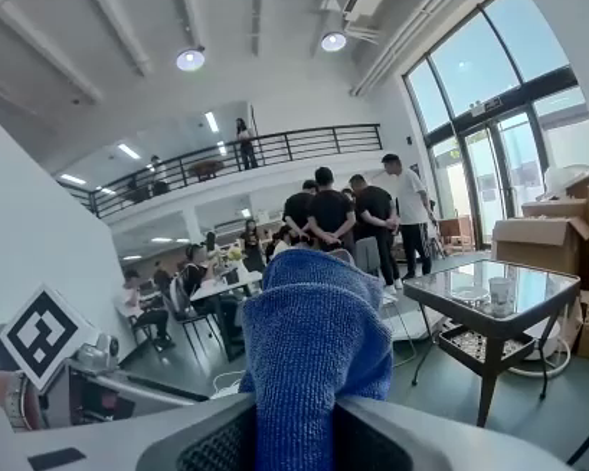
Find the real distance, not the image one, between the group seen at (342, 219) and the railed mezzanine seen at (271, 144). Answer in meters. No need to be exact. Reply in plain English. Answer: It's about 3.9 m.
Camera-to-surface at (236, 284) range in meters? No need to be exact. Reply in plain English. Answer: 1.9 m from the camera.
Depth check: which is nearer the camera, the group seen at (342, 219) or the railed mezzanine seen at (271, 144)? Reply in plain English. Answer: That's the group.
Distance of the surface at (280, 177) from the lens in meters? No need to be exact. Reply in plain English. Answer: 5.0 m.
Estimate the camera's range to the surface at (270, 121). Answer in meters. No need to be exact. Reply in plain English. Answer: Approximately 5.5 m.
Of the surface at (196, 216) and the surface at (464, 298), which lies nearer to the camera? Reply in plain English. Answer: The surface at (464, 298) sits closer.
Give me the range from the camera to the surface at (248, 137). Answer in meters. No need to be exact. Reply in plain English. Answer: Roughly 5.1 m.
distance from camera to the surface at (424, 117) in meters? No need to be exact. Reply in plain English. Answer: I'd say 4.6 m.
